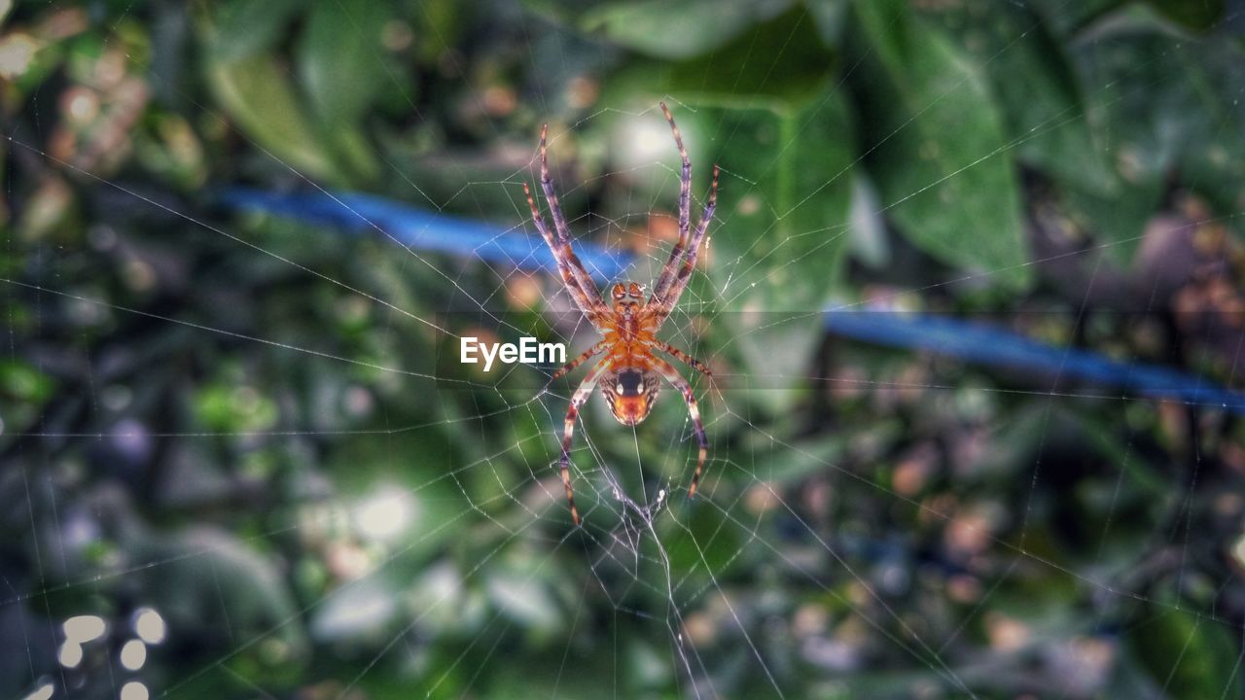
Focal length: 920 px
[request] Depth to the green leaf at pixel (782, 233), please.
[reply] 0.154 metres
